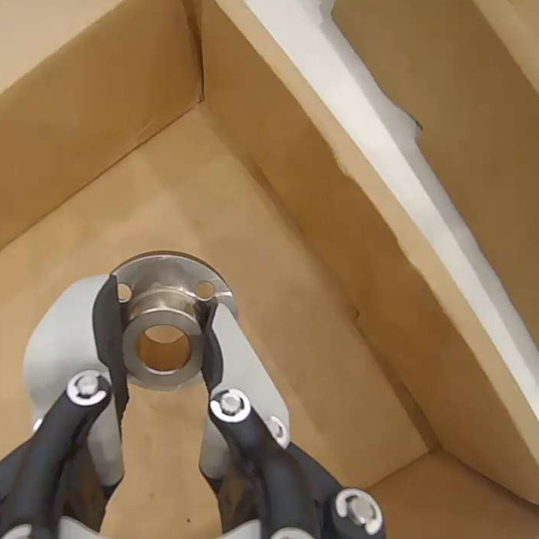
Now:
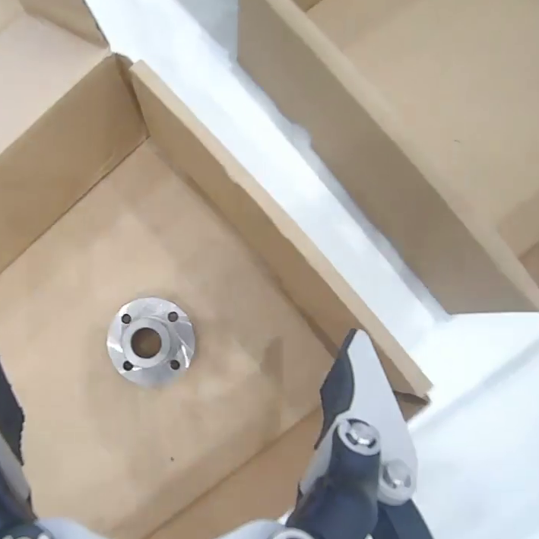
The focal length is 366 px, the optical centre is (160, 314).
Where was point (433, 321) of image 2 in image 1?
[535, 384]
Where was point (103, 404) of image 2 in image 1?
hidden
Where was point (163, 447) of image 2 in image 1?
[177, 502]
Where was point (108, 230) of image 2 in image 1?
[135, 218]
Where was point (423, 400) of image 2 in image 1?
out of view
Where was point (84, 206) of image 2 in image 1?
[106, 182]
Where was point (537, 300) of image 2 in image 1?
out of view
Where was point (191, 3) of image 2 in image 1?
out of view
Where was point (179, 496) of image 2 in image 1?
out of view
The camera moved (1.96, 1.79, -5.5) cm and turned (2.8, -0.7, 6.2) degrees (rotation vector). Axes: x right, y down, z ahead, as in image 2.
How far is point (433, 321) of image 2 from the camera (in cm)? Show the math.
Match in image 1: (535, 384)
Lens distortion: too large to triangulate
Estimated depth: about 21.3 cm
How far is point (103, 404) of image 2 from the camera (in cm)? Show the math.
Match in image 1: hidden, so can't triangulate
Estimated depth: about 24.1 cm
